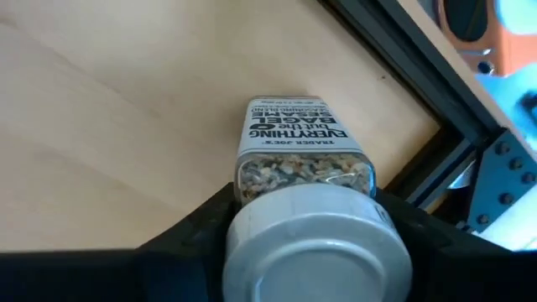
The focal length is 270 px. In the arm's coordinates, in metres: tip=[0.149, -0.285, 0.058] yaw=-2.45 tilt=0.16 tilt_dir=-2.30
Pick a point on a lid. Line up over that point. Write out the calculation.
Lid: pixel (315, 243)
Going straight down, the gripper lands at: (294, 198)
Error right in the image ≈ -0.008 m (as if seen from straight overhead; perspective puts the point's pixel right of the landing spot)
Error up in the image ≈ 0.014 m (as if seen from straight overhead; perspective puts the point's pixel below the landing spot)
Image right, in the arm's axes = (cos(yaw), sin(yaw)) = (cos(-2.45), sin(-2.45)) = (-0.770, -0.638)
Image up, in the arm's axes = (-sin(yaw), cos(yaw)) = (0.638, -0.770)
Move = error right × image right + error up × image up = -0.008 × (-0.770, -0.638) + 0.014 × (0.638, -0.770) = (0.015, -0.006) m
New position = tip + move = (0.149, -0.285) + (0.015, -0.006) = (0.164, -0.291) m
Distance to move = √(0.015² + (-0.006)²) = 0.016 m
Lined up to begin with (within 0.02 m)? 0.016 < 0.02, so yes
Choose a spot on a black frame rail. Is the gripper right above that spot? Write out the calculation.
Black frame rail: pixel (403, 50)
Going straight down, the gripper lands at: (294, 198)
Error right in the image ≈ 0.067 m
Error up in the image ≈ 0.056 m
Image right, in the arm's axes = (cos(yaw), sin(yaw)) = (cos(-2.45), sin(-2.45)) = (-0.770, -0.638)
Image up, in the arm's axes = (-sin(yaw), cos(yaw)) = (0.638, -0.770)
Move = error right × image right + error up × image up = 0.067 × (-0.770, -0.638) + 0.056 × (0.638, -0.770) = (-0.016, -0.086) m
New position = tip + move = (0.149, -0.285) + (-0.016, -0.086) = (0.133, -0.371) m
Distance to move = √((-0.016)² + (-0.086)²) = 0.087 m
Lined up (within 0.02 m)? 0.087 ≥ 0.02, so no
